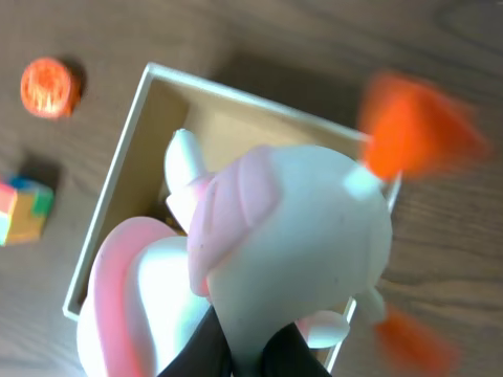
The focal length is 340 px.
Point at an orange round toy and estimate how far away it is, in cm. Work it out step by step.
Position in the image: (49, 84)
Edge pixels: (50, 58), (50, 117)
Apparent size = 117 - 58 = 59 px
True size ≈ 5.9 cm
Depth = focal length × true size / apparent size = 340 × 5.9 / 59 = 34.0 cm
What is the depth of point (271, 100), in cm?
32.6
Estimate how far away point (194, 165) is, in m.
0.123
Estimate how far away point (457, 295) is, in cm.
30.2
